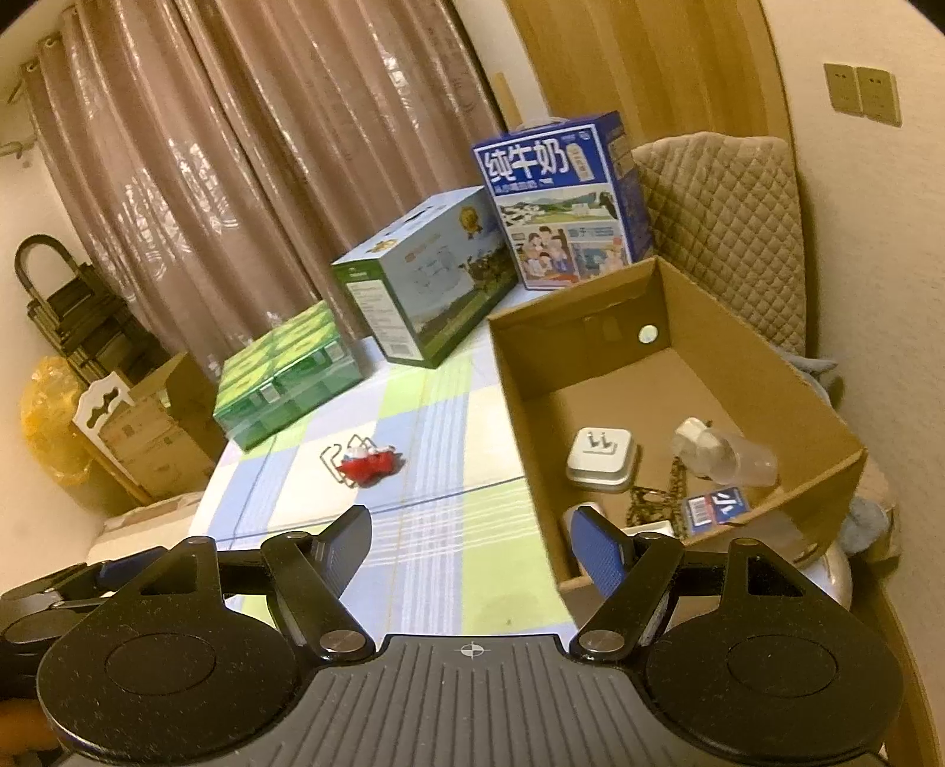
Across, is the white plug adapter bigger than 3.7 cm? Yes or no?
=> Yes.
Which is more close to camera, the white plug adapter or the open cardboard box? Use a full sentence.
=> Out of the white plug adapter and the open cardboard box, closest to the camera is the white plug adapter.
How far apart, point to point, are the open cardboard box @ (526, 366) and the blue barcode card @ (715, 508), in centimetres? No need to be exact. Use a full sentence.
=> The Euclidean distance from the open cardboard box to the blue barcode card measures 28 cm.
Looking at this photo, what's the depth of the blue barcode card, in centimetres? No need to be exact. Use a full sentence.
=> The blue barcode card sits 31 cm from the camera.
